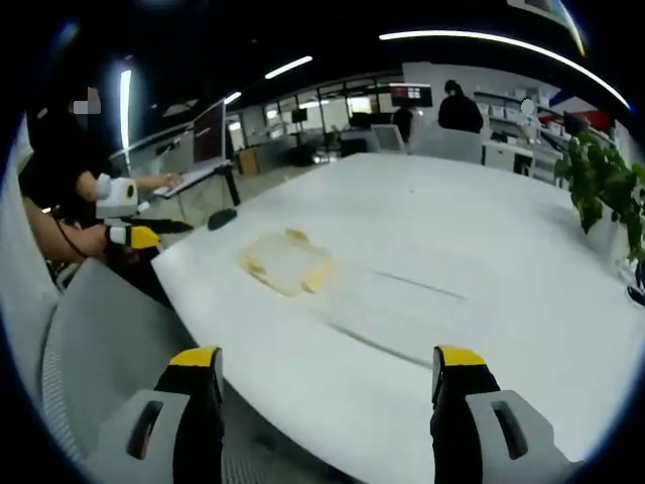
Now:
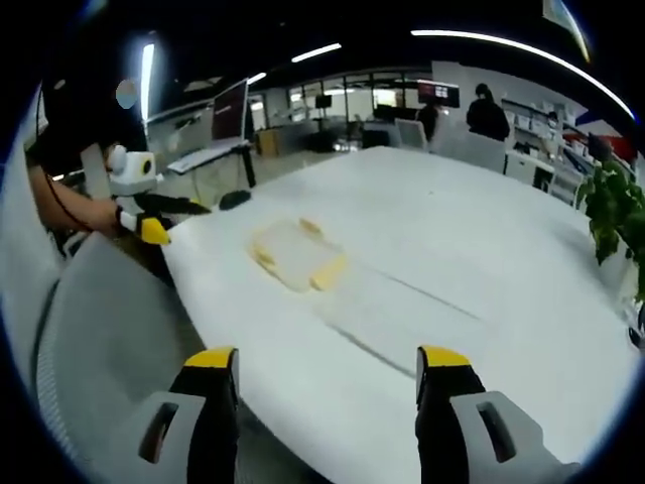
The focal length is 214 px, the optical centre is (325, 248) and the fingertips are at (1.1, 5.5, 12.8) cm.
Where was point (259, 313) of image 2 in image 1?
[255, 319]
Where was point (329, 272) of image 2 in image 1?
[320, 274]
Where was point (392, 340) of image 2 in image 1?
[389, 331]
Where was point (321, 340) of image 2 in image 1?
[319, 338]
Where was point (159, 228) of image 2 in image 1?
[149, 233]
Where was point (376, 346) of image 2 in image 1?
[374, 338]
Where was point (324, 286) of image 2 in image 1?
[316, 289]
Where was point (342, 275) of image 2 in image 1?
[332, 276]
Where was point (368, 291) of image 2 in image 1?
[359, 288]
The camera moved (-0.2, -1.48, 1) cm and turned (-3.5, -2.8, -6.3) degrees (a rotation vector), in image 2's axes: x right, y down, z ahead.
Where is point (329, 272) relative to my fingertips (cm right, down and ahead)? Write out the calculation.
Same point in image 1: (320, 274)
Lens distortion: small
Corrected for the turn = (320, 274) rotated by (3.5, 2.8, 6.3) degrees = (328, 261)
Disparity in y = 261 - 272 = -11 px
Pixels from centre = 261 - 248 = 13 px
Depth = (focal length × move down - pixels from centre × move ahead) / disparity = (214 × (-1.48) - 13 × 1) / (-11) = (-316.72 - 13) / (-11) = -329.72 / (-11) = 30.0 cm
Right of the camera = (x - centre x) × depth / focal length = (329 - 325) × 30.0 / 214 = 0.6 cm
Down from the camera = (y - centre y) × depth / focal length = (272 - 248) × 30.0 / 214 = 3.4 cm
Offset = (right, down, depth) - fingertips = (0.6, 3.4, 30.0) - (1.1, 5.5, 12.8) = (-0.5, -2.1, 17.2) cm
If I closed now, would that point be between the fingertips? no
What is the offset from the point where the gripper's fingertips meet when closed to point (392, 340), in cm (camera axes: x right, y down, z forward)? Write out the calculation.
Same point in image 1: (389, 331)
Lens distortion: too large to triangulate
Depth ≈ 20.9 cm
Right of the camera ≈ 7.3 cm
Down from the camera ≈ 10.0 cm
Offset = (right, down, depth) - fingertips = (7.3, 10.0, 20.9) - (1.1, 5.5, 12.8) = (6.2, 4.5, 8.1) cm
If I closed now, would that point be between the fingertips? no
